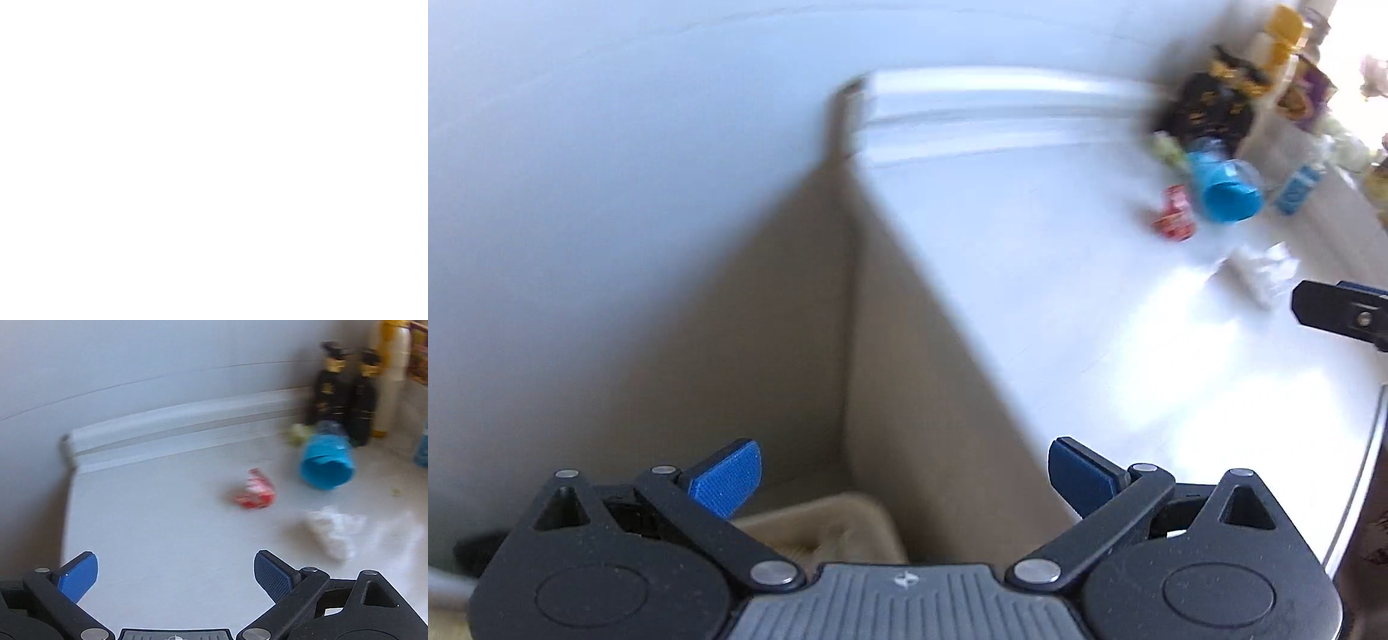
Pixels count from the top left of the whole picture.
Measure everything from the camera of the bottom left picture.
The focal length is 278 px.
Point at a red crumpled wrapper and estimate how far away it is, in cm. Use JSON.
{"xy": [252, 491], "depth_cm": 29.0}
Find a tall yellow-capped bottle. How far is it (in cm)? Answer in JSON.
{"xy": [392, 362], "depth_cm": 28.3}
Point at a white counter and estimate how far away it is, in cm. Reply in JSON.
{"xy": [168, 513], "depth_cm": 30.7}
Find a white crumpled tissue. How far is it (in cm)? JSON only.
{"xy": [329, 530], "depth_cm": 24.0}
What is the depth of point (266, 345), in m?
0.331
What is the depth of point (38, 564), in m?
0.518
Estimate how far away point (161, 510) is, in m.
0.311
